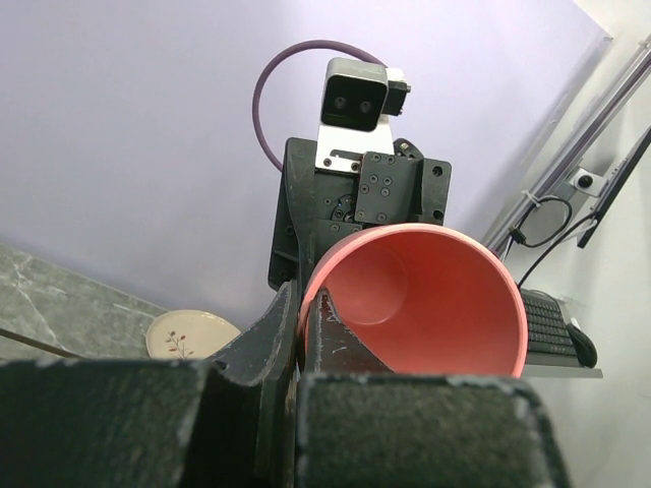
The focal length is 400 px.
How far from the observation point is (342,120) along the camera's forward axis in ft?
0.94

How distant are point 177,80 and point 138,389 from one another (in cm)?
73.5

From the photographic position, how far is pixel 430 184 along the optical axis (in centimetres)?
26.5

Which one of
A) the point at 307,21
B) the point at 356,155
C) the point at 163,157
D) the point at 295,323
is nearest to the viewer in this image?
the point at 295,323

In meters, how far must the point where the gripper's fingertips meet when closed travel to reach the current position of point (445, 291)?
0.06

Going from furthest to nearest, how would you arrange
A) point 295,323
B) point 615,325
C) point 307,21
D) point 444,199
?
point 615,325 > point 307,21 > point 444,199 > point 295,323

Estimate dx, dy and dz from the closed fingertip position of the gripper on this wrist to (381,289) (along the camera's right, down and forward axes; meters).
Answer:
(0.035, 0.004, 0.054)

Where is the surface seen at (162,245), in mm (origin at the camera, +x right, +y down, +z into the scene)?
(-325, -2, 796)

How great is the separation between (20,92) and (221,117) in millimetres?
332

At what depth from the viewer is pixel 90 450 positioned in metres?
0.03

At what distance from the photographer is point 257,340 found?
9.2 centimetres

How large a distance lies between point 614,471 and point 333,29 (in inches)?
62.28

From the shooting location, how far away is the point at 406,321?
0.20m

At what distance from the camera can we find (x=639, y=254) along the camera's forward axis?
94.1cm

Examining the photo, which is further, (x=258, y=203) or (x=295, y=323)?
(x=258, y=203)

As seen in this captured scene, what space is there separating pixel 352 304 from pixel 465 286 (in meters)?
0.06

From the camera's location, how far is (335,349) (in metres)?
0.09

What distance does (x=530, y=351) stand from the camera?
0.76 meters

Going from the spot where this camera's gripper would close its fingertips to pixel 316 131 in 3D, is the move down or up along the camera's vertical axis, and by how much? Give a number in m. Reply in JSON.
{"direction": "up", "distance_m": 0.225}

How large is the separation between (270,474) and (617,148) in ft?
3.13

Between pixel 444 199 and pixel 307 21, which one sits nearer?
pixel 444 199

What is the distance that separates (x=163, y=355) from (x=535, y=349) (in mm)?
706

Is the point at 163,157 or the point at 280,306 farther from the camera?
the point at 163,157

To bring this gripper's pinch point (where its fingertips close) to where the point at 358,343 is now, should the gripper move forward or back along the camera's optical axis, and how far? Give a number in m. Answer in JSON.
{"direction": "back", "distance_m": 0.058}

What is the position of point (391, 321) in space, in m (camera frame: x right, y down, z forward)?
(0.034, 0.038, 0.201)

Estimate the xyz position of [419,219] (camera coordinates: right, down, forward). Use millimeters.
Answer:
(62, -18, 257)

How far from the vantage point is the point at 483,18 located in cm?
66.2
